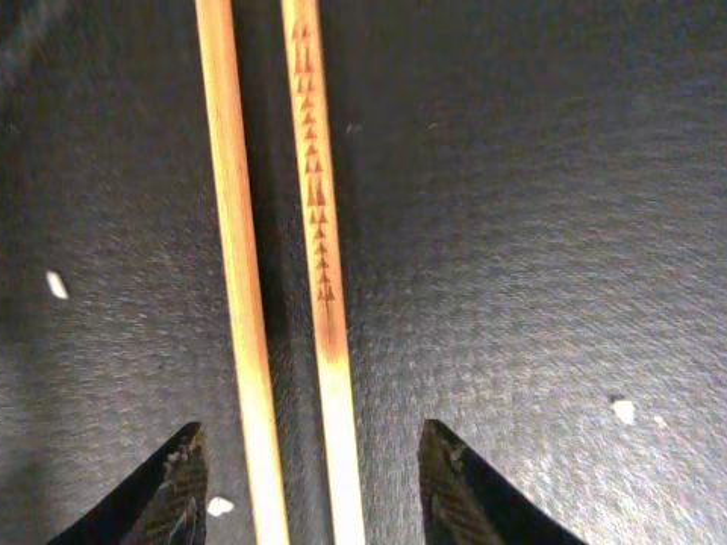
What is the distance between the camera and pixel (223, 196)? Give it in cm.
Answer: 11.7 centimetres.
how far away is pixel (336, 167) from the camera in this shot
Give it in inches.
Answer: 4.7 inches.
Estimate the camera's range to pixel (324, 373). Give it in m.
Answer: 0.125 metres.
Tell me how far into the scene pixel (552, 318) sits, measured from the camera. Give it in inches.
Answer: 5.0 inches.
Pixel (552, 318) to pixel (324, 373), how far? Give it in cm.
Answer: 5.8 centimetres.
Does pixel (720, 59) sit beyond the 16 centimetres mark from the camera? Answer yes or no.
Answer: No.
